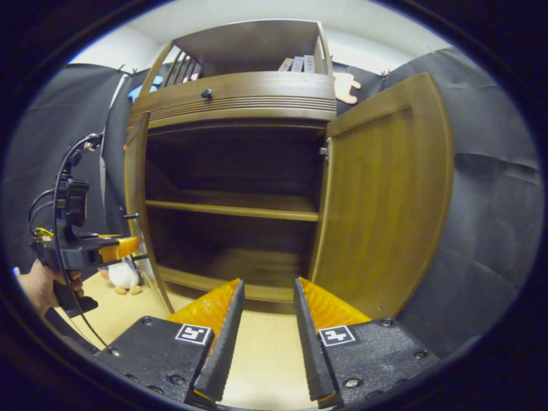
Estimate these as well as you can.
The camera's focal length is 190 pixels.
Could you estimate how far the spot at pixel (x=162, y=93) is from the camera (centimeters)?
34.3 cm

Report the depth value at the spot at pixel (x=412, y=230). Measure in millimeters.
122 mm

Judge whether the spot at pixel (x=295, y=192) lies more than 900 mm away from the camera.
no

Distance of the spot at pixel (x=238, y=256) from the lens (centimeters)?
70.1 cm

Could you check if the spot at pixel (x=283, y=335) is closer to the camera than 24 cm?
no

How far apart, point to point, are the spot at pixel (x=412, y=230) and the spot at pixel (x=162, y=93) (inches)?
23.8 in

